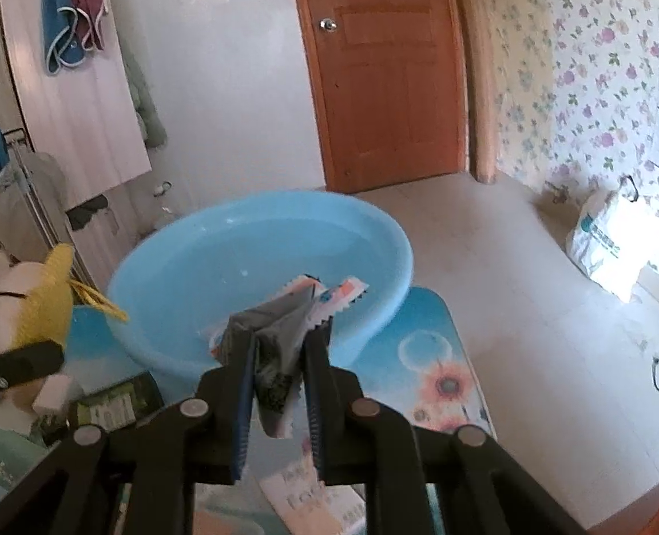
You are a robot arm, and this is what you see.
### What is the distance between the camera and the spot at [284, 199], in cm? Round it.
37cm.

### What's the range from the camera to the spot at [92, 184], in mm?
852mm.

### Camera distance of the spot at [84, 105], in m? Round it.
0.74m.

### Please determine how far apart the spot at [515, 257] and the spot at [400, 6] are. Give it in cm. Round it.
126cm.

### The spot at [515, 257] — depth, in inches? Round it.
50in.

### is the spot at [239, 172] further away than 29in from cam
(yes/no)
Yes.

